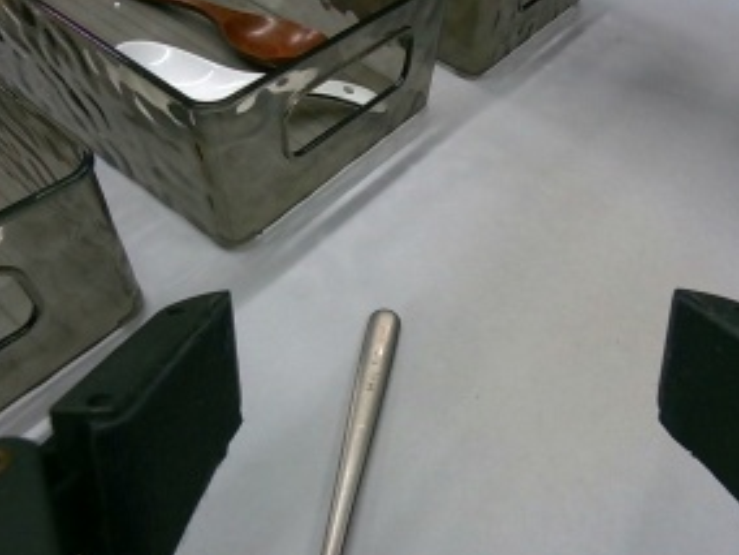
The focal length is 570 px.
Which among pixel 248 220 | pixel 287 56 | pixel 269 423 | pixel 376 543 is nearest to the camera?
pixel 376 543

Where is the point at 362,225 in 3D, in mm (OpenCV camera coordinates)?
(-3, -24, 263)

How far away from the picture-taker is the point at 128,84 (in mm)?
209

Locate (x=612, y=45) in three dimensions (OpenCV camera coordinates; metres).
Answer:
(0.167, -0.158, 0.375)

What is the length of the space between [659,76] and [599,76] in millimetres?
44

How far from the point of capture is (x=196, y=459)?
81 millimetres

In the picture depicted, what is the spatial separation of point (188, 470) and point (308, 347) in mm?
146

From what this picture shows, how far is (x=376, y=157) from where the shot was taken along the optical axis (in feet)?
0.95

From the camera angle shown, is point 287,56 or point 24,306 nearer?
point 24,306

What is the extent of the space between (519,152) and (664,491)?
0.18 meters

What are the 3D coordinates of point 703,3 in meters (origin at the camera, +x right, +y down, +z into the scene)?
(0.261, -0.213, 0.422)

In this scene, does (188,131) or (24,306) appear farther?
(24,306)

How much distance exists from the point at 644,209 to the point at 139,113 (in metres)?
0.24

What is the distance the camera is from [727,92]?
355 mm

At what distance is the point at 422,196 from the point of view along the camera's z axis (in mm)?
278

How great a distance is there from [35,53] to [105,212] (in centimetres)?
11.4

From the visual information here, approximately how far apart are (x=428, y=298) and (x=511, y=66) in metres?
0.19

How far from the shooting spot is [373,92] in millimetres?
306

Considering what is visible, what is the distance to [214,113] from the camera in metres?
0.19

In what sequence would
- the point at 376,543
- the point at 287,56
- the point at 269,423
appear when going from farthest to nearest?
the point at 287,56
the point at 269,423
the point at 376,543

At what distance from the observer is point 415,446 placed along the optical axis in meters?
0.20

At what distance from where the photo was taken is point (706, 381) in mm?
82

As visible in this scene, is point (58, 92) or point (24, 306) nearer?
point (24, 306)
